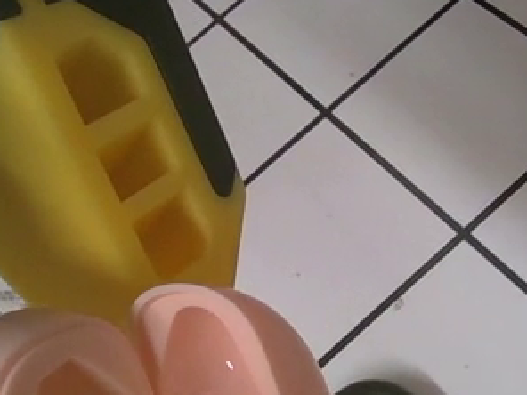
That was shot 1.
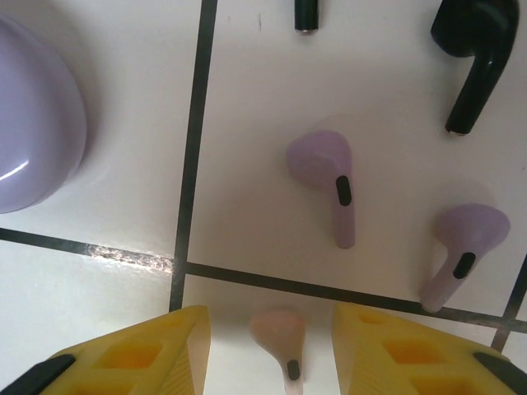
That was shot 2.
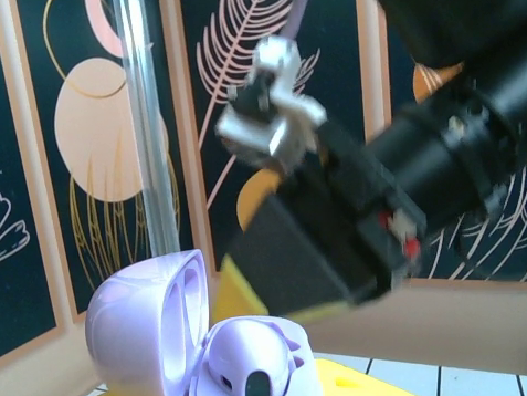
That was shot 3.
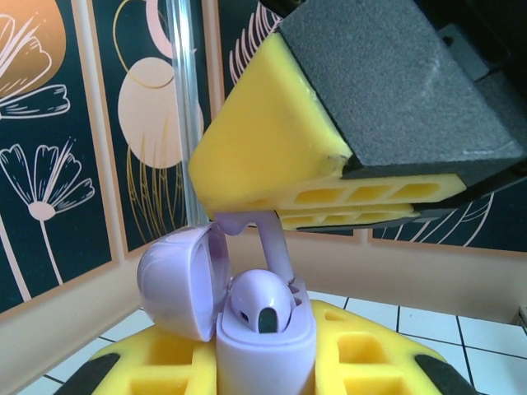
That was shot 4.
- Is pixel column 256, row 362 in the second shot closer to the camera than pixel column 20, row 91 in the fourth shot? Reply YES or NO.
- YES
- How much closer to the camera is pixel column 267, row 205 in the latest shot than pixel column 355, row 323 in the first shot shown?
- 235 millimeters
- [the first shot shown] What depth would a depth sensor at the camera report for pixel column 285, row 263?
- approx. 338 millimeters
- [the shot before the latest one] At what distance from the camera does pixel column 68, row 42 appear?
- approx. 704 millimeters
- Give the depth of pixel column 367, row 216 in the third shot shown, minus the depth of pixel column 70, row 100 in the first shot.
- 77 millimeters
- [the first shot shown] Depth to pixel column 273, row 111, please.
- approx. 381 millimeters
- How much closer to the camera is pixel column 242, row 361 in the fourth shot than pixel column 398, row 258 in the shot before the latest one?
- 105 millimeters
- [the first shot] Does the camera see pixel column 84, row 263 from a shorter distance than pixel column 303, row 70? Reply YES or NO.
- YES
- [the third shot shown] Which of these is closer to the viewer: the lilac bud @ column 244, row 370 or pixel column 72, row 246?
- the lilac bud @ column 244, row 370
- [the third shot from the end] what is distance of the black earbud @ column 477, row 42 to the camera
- approx. 72 millimeters
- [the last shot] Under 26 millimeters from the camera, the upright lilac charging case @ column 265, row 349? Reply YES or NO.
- NO
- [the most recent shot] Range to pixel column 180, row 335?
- approx. 70 millimeters
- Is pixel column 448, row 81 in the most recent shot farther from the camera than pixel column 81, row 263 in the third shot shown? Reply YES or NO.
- NO
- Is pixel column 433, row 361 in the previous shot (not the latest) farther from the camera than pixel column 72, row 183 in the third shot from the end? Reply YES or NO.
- YES
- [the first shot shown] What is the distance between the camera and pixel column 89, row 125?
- approx. 97 millimeters
